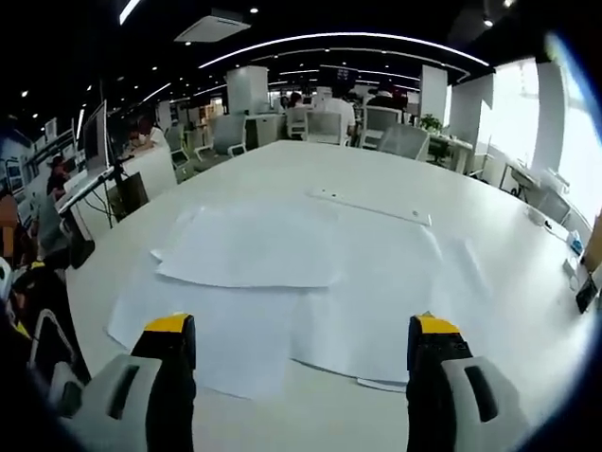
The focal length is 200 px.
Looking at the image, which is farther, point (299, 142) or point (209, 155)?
point (209, 155)

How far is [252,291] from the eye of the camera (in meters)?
0.252

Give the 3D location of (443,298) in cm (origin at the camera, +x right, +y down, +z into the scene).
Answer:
(20.4, 10.3, 21.8)

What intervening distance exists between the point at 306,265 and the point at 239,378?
0.596 ft

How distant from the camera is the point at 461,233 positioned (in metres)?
0.340

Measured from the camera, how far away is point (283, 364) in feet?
0.559

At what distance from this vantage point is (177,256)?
303mm

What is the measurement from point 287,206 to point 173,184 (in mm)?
1935

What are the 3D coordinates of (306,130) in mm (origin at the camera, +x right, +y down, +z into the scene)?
(62, -1143, 2194)

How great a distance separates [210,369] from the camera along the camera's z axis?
15.8cm

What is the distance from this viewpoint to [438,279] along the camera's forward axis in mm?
249

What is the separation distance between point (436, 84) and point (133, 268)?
6.115 meters

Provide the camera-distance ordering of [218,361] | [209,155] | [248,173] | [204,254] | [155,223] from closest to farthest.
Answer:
[218,361], [204,254], [155,223], [248,173], [209,155]

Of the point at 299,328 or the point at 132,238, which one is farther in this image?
the point at 132,238

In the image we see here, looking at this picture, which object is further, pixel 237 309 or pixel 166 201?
pixel 166 201

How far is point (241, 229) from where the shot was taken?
36.6 cm

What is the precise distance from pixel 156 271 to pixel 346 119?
2317 mm

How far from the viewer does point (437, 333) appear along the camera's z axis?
70mm

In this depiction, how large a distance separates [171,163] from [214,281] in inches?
79.38

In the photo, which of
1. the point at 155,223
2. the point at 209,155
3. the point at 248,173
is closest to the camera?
the point at 155,223

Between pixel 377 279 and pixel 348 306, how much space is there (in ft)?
0.212

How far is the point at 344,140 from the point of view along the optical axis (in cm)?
209.9

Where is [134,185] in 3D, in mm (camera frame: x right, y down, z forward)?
(-1528, -384, 1336)
